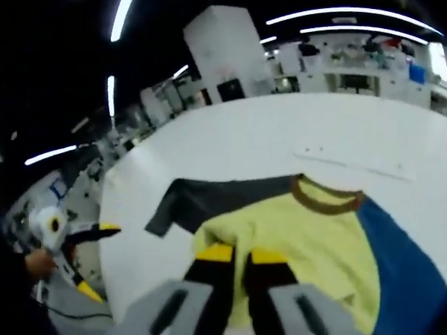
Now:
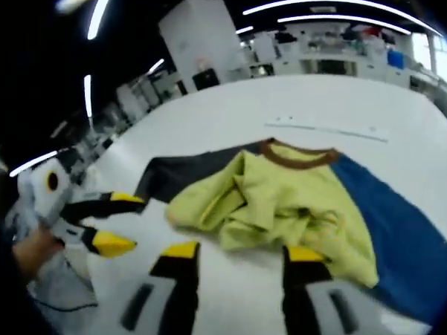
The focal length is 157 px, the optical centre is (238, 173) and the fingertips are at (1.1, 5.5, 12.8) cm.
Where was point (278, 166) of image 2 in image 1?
[306, 208]
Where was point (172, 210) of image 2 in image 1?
[197, 243]
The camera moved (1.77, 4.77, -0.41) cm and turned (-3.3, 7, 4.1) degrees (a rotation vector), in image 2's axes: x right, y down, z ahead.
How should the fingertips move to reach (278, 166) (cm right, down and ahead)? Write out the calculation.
Same point in image 1: (306, 208)
Lens distortion: too large to triangulate
Depth ≈ 24.9 cm
Right of the camera ≈ 6.6 cm
Down from the camera ≈ -1.2 cm
From the fingertips = (right, down, depth) − fingertips = (6.6, -1.2, 24.9) − (1.1, 5.5, 12.8) = (5.5, -6.7, 12.1) cm
Is that point where the fingertips would close? no
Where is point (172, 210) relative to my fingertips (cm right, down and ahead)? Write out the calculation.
Same point in image 1: (197, 243)
Lens distortion: too large to triangulate
Depth ≈ 23.4 cm
Right of the camera ≈ -10.6 cm
Down from the camera ≈ 6.0 cm
From the fingertips = (right, down, depth) − fingertips = (-10.6, 6.0, 23.4) − (1.1, 5.5, 12.8) = (-11.7, 0.5, 10.6) cm
Is that point where the fingertips would close? no
